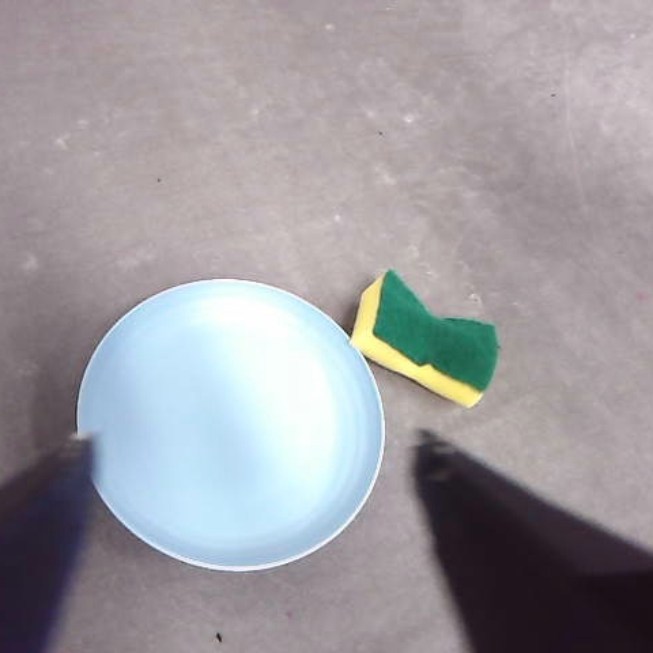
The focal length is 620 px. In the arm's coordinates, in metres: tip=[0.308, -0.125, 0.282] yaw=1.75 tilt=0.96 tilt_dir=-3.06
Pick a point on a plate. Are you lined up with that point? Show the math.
Plate: pixel (231, 402)
Going straight down, the gripper lands at: (190, 638)
Gap right in the picture ≈ 0.020 m
Gap up in the picture ≈ 0.145 m
Picture right, in the arm's axes = (cos(yaw), sin(yaw)) = (cos(1.75), sin(1.75)) = (-0.178, 0.984)
Picture up, in the arm's axes = (-sin(yaw), cos(yaw)) = (-0.984, -0.178)
Move = gap right · picture right + gap up · picture up = 0.020 · (-0.178, 0.984) + 0.145 · (-0.984, -0.178) = (-0.146, -0.006) m
New position = tip + move = (0.308, -0.125) + (-0.146, -0.006) = (0.162, -0.131) m
Distance to move = √((-0.146)² + (-0.006)²) = 0.146 m
Lined up (within 0.02 m)? 0.146 ≥ 0.02, so no
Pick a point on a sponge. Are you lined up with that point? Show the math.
Sponge: pixel (449, 354)
Going straight down, the gripper lands at: (190, 638)
Gap right in the picture ≈ 0.169 m
Gap up in the picture ≈ 0.175 m
Picture right, in the arm's axes = (cos(yaw), sin(yaw)) = (cos(1.75), sin(1.75)) = (-0.178, 0.984)
Picture up, in the arm's axes = (-sin(yaw), cos(yaw)) = (-0.984, -0.178)
Move = gap right · picture right + gap up · picture up = 0.169 · (-0.178, 0.984) + 0.175 · (-0.984, -0.178) = (-0.202, 0.135) m
New position = tip + move = (0.308, -0.125) + (-0.202, 0.135) = (0.106, 0.010) m
Distance to move = √((-0.202)² + 0.135²) = 0.243 m
Lined up (within 0.02 m)? 0.243 ≥ 0.02, so no
